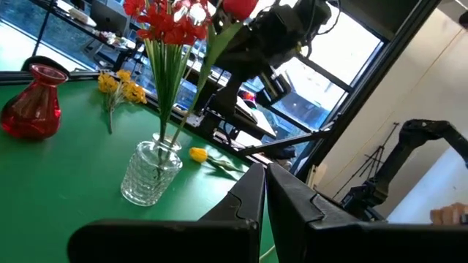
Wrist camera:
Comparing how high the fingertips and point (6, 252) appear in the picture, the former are higher.
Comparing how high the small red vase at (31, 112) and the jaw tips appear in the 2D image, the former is higher.
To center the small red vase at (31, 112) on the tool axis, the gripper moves 30.2cm to the left and 3.0cm down.
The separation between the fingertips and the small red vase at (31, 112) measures 37.8cm.
